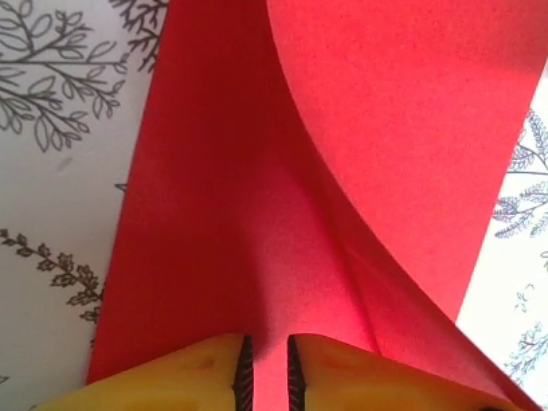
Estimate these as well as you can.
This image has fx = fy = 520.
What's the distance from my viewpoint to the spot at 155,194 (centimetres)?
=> The spot at 155,194 sits about 7.7 centimeters away.
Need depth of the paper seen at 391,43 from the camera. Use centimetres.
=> Roughly 9.5 centimeters from the viewpoint.
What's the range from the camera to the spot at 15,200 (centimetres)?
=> The depth is 6.6 centimeters.
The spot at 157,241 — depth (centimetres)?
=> I'd say 8.0 centimeters.
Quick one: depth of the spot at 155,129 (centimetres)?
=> Estimated at 7.4 centimeters.
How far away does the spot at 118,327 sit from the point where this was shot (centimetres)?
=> Roughly 8.1 centimeters.
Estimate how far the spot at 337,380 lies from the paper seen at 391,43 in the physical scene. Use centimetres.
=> 6.0 centimeters or so.
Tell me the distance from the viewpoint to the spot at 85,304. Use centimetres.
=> The depth is 7.6 centimeters.
